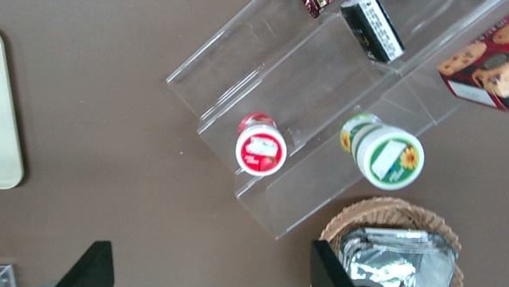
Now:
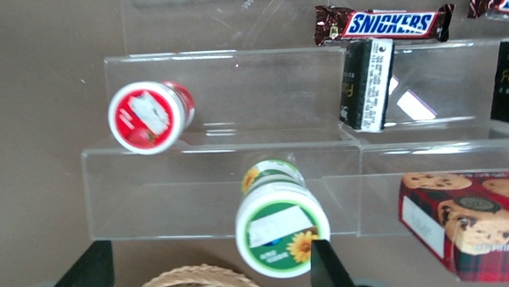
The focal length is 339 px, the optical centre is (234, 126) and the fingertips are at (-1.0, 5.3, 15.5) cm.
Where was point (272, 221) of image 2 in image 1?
[383, 158]
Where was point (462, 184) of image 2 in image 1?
[480, 51]
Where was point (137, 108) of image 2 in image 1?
[253, 149]
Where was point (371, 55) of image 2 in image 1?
[364, 12]
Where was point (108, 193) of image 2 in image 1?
[268, 208]
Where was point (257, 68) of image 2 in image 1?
[293, 67]
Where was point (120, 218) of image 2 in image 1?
[284, 215]
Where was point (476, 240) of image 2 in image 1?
[508, 86]
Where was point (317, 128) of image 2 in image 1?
[359, 74]
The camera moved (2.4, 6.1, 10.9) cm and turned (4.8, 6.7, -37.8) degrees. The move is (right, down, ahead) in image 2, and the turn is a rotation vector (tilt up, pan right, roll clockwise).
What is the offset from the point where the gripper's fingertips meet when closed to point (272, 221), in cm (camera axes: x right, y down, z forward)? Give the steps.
In image 1: (383, 158)
Lens distortion: small
With the camera's turn undone = (383, 158) rotated by (-4.8, -6.7, 37.8) degrees = (285, 255)
Disparity in y = 255 − 221 = 34 px
Pixels from centre = 255 − 126 = 129 px
Depth = (focal length × move down − pixels from centre × move ahead) / disparity = (339 × 6.1 − 129 × 10.9) / 34 = (2067.9 − 1406.1) / 34 = 661.8 / 34 = 19.5 cm
Right of the camera = (x − centre x) × depth / focal length = (272 − 234) × 19.5 / 339 = 2.2 cm
Down from the camera = (y − centre y) × depth / focal length = (221 − 126) × 19.5 / 339 = 5.5 cm
From the fingertips = (right, down, depth) − fingertips = (2.2, 5.5, 19.5) − (-1.0, 5.3, 15.5) = (3.2, 0.2, 4.0) cm
Between the fingers? no
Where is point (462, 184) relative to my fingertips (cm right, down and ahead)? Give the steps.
In image 1: (480, 51)
Lens distortion: small
With the camera's turn undone = (480, 51) rotated by (-4.8, -6.7, 37.8) degrees = (413, 225)
Disparity in x = 413 − 462 = -49 px
Pixels from centre = 413 − 234 = 179 px
Depth = (focal length × move right − pixels from centre × move ahead) / disparity = (339 × 2.4 − 179 × 10.9) / (-49) = (813.6 − 1951.1) / (-49) = -1137.5 / (-49) = 23.2 cm
Right of the camera ≈ 15.8 cm
Down from the camera ≈ 4.0 cm
From the fingertips = (right, down, depth) − fingertips = (15.8, 4.0, 23.2) − (-1.0, 5.3, 15.5) = (16.8, -1.3, 7.7) cm
Between the fingers? no
